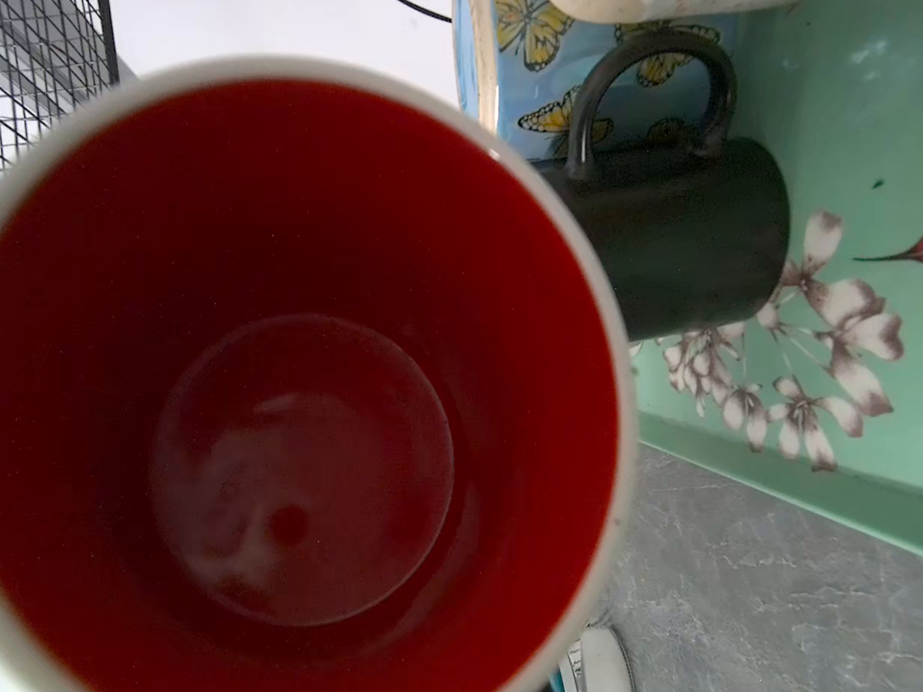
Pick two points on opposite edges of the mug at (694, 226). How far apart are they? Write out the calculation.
Real size ≈ 12.2 cm
Endpoints: (602, 58), (745, 318)
Size in pixels = sqrt((745 - 602)^2 + (318 - 58)^2) = 297 px
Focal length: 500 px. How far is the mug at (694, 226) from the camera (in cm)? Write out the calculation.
Depth = focal length * real size / size in pixels = 500 * 12.2 / 297 = 20.5 cm
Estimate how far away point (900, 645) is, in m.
0.194
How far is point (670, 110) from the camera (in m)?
0.240
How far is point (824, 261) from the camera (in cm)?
19.5
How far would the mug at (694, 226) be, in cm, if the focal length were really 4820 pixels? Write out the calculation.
Depth = focal length * real size / size in pixels = 4820 * 12.2 / 297 = 198.0 cm
